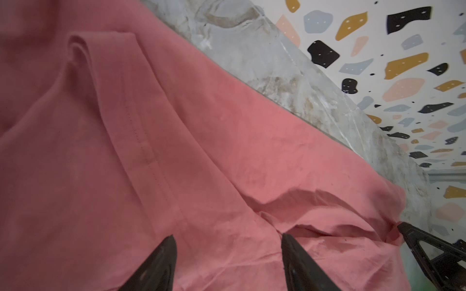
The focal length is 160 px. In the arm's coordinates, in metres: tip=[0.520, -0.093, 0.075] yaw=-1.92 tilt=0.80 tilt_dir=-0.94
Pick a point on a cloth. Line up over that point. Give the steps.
Cloth: at (144, 149)
Where the gripper would land: (198, 227)
Error right in the picture ≈ -0.044 m
Error up in the picture ≈ 0.060 m
Picture right, in the arm's axes = (cos(yaw), sin(yaw)) = (cos(-1.92), sin(-1.92)) = (-0.342, -0.940)
Picture up, in the arm's axes = (-sin(yaw), cos(yaw)) = (0.940, -0.342)
Move = error right × picture right + error up × picture up = -0.044 × (-0.342, -0.940) + 0.060 × (0.940, -0.342) = (0.071, 0.021) m
Goal = tip + move = (0.520, -0.093) + (0.071, 0.021) = (0.591, -0.072) m
Length of the move = √(0.071² + 0.021²) = 0.074 m
Lined up before moving (within 0.02 m)? 0.074 ≥ 0.02, so no
